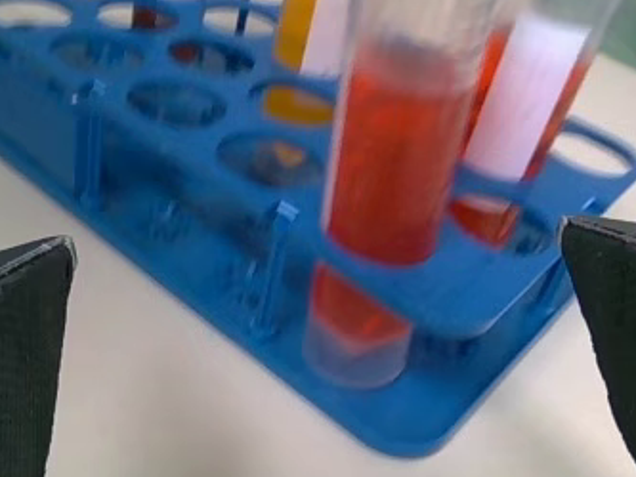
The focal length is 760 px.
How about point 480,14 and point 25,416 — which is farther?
point 480,14

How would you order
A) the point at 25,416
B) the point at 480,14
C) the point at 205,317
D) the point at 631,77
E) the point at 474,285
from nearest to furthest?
the point at 25,416 → the point at 480,14 → the point at 474,285 → the point at 205,317 → the point at 631,77

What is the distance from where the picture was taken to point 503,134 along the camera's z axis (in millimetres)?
212

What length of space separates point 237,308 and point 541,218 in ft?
0.29

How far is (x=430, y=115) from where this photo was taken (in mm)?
148

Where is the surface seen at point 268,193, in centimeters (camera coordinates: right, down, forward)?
(-1.2, -1.1, 18.0)

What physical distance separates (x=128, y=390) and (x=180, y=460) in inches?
0.93

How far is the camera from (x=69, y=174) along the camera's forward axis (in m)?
0.22

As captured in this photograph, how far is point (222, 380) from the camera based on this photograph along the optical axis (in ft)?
0.63

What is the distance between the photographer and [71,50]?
8.73 inches

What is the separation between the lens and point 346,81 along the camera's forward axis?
0.509 feet

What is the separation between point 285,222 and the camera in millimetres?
175

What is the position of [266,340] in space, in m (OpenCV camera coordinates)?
(-0.014, 0.027, 0.198)

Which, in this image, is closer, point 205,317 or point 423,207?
point 423,207

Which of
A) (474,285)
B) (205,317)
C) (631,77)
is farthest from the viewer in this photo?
(631,77)

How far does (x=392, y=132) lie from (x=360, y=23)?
0.02 metres

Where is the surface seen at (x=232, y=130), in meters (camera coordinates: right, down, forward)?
(-0.023, -0.029, 0.201)

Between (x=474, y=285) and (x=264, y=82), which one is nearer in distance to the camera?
(x=474, y=285)

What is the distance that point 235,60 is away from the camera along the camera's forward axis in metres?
0.25

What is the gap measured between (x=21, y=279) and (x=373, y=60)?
0.09m

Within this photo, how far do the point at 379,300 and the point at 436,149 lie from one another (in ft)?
0.12

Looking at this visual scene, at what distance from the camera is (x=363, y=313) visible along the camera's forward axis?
179 mm
